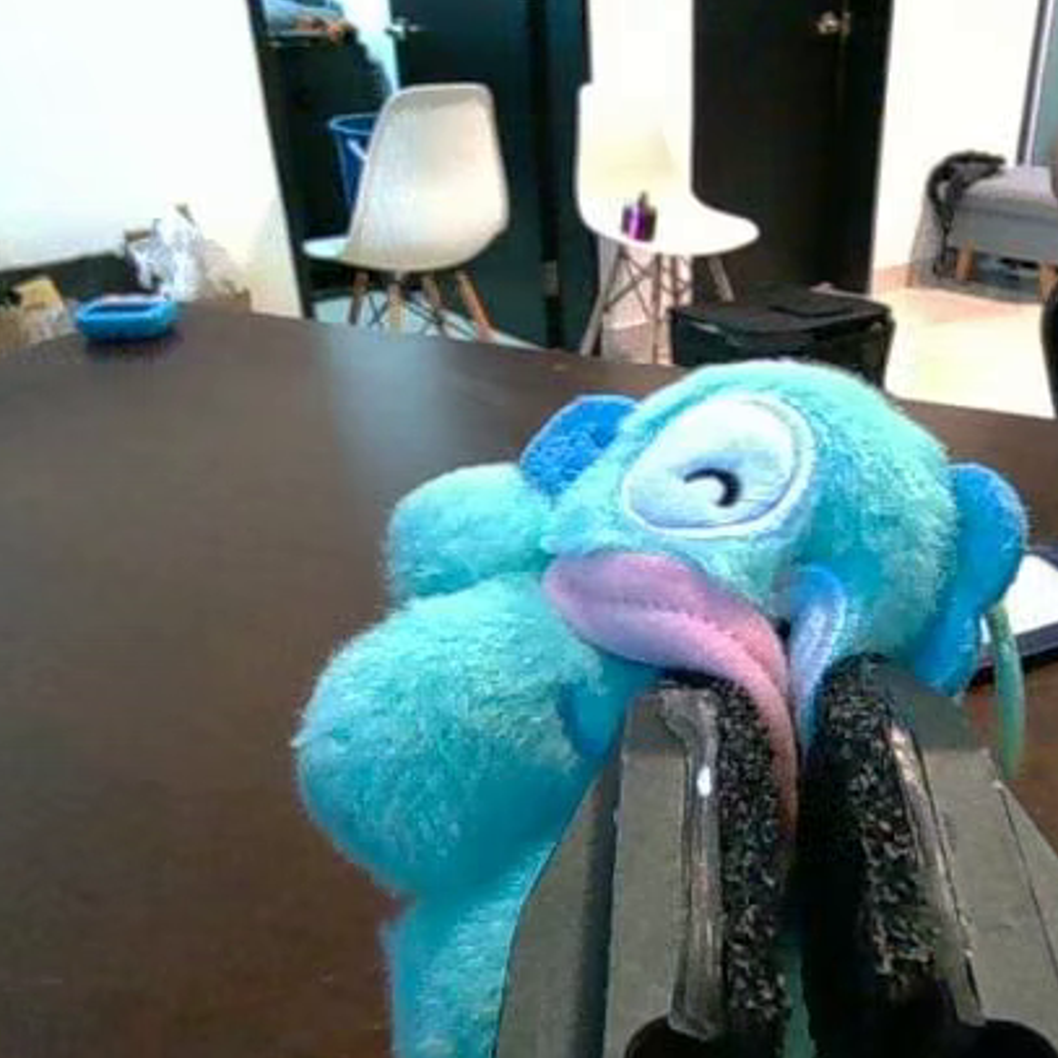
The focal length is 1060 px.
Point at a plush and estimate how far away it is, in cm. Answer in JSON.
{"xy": [755, 526], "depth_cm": 10.5}
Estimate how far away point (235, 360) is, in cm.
80.4
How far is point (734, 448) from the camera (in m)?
0.11
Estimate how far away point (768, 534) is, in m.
0.10
